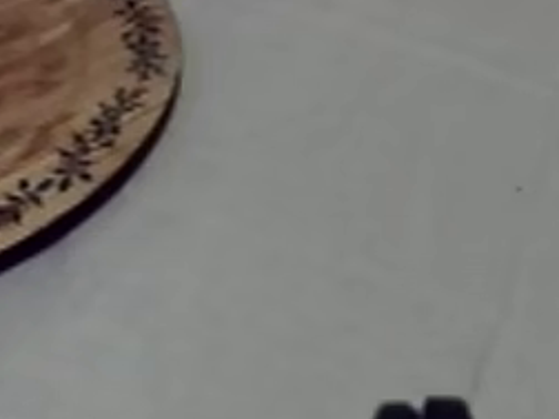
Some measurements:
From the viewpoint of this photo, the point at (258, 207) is 37 cm away.
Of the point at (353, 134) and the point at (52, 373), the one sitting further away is the point at (353, 134).
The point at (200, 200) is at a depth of 37 cm.
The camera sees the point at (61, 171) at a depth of 36 cm.
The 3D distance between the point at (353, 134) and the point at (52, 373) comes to 18 cm.
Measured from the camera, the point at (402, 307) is 34 cm away.
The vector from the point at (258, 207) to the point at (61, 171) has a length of 9 cm.
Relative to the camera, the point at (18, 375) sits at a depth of 30 cm.
